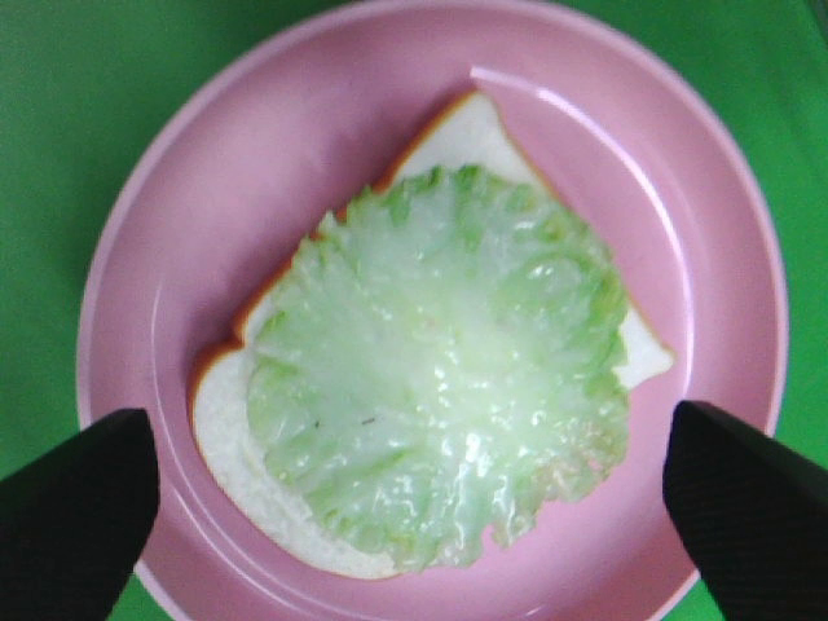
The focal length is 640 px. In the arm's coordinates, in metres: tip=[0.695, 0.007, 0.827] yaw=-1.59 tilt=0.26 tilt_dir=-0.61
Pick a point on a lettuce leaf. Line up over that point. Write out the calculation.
Lettuce leaf: at (440, 387)
Where the gripper would land: (373, 356)
Gap right in the image ≈ 0.020 m
Gap up in the image ≈ -0.011 m
Image right, in the arm's axes = (cos(yaw), sin(yaw)) = (cos(-1.59), sin(-1.59)) = (-0.019, -1.000)
Image up, in the arm's axes = (-sin(yaw), cos(yaw)) = (1.000, -0.019)
Move = gap right · image right + gap up · image up = 0.020 · (-0.019, -1.000) + (-0.011) · (1.000, -0.019) = (-0.011, -0.020) m
New position = tip + move = (0.695, 0.007) + (-0.011, -0.020) = (0.684, -0.013) m
Length of the move = √((-0.011)² + (-0.020)²) = 0.023 m
Lined up to begin with (within 0.02 m)? 0.023 ≥ 0.02, so no
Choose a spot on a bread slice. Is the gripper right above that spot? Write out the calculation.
Bread slice: at (479, 128)
Where the gripper would land: (373, 356)
Gap right in the image ≈ 0.031 m
Gap up in the image ≈ 0.067 m
Image right, in the arm's axes = (cos(yaw), sin(yaw)) = (cos(-1.59), sin(-1.59)) = (-0.019, -1.000)
Image up, in the arm's axes = (-sin(yaw), cos(yaw)) = (1.000, -0.019)
Move = gap right · image right + gap up · image up = 0.031 · (-0.019, -1.000) + 0.067 · (1.000, -0.019) = (0.066, -0.032) m
New position = tip + move = (0.695, 0.007) + (0.066, -0.032) = (0.761, -0.025) m
Length of the move = √(0.066² + (-0.032)²) = 0.073 m
Lined up (within 0.02 m)? 0.073 ≥ 0.02, so no
